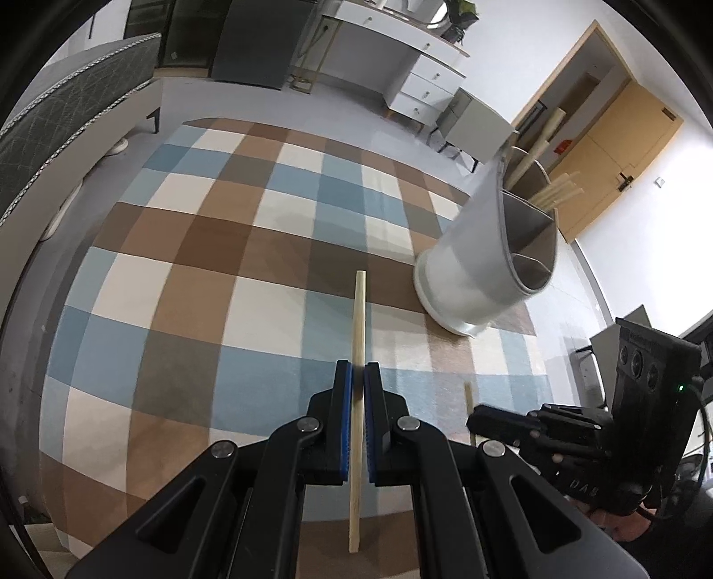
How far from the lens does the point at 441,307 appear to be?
0.268m

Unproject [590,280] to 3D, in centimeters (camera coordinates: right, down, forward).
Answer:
(224.3, -22.7, 190.7)

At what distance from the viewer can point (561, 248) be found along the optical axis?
1885mm

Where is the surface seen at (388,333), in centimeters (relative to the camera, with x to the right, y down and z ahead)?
(3.1, 2.8, 25.8)

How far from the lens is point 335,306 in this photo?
9.81 inches

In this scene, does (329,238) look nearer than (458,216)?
No

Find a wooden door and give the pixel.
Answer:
[624,147]

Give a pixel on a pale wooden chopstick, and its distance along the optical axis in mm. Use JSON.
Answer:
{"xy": [359, 321], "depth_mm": 132}

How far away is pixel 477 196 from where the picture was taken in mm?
212

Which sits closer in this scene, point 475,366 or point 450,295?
point 450,295

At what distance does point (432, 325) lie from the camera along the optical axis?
28.6cm

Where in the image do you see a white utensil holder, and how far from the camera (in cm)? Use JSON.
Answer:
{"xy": [473, 267], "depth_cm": 22.2}

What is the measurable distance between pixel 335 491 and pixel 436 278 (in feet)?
0.692

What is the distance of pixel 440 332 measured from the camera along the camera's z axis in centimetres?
28.5

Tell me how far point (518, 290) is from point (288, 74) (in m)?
1.830

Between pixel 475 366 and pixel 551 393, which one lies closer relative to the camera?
pixel 475 366

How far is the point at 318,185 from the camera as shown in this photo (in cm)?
32.8

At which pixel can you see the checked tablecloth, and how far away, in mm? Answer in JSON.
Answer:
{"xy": [250, 276], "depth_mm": 229}

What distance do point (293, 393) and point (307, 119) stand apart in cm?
140.6

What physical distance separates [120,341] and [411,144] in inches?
68.56

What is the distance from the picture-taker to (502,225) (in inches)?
7.33
